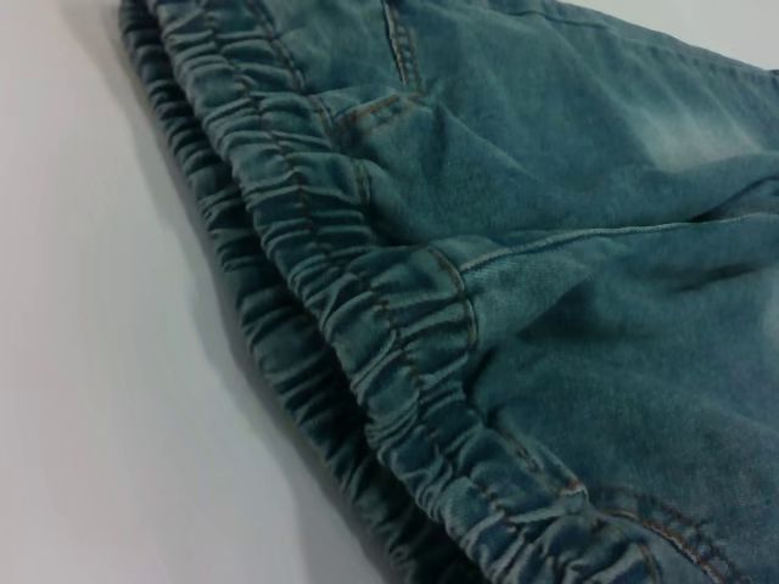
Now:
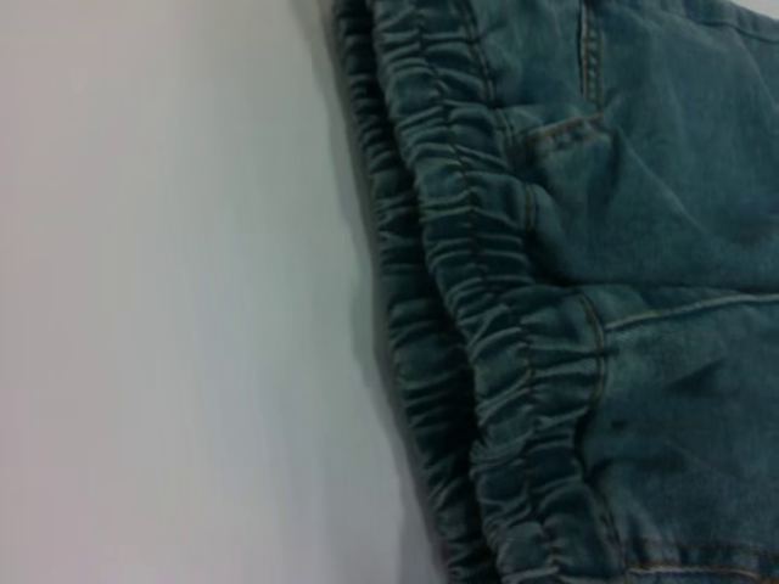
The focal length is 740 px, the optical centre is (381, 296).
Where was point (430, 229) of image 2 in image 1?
[259, 213]
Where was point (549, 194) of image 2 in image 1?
[382, 167]
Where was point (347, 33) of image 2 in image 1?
[138, 44]
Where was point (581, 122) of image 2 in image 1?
[398, 98]
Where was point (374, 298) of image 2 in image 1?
[215, 299]
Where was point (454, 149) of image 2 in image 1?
[270, 134]
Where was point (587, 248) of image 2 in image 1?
[431, 213]
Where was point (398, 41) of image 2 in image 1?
[190, 42]
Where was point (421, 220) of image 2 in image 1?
[248, 207]
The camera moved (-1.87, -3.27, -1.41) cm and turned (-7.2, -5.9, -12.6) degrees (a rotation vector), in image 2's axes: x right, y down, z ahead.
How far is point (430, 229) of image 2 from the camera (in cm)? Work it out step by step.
Match in image 1: (259, 213)
Lens distortion: small
With the camera's turn undone = (259, 213) rotated by (7.2, 5.9, 12.6) degrees = (365, 102)
Shift in y = 102 - 229 = -127 px
Pixels from centre = 102 - 296 = -194 px
Depth = (focal length * move down - pixels from centre * move ahead) / shift = (740 * (-3.27) - (-194) * (-1.41)) / (-127) = (-2419.8 - 273.54) / (-127) = -2693.34 / (-127) = 21.2 cm
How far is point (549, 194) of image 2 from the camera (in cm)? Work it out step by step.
Match in image 1: (382, 167)
Lens distortion: small
With the camera's turn undone = (382, 167) rotated by (7.2, 5.9, 12.6) degrees = (499, 80)
Shift in y = 80 - 194 = -114 px
Pixels from centre = 80 - 296 = -216 px
Depth = (focal length * move down - pixels from centre * move ahead) / shift = (740 * (-3.27) - (-216) * (-1.41)) / (-114) = (-2419.8 - 304.56) / (-114) = -2724.36 / (-114) = 23.9 cm
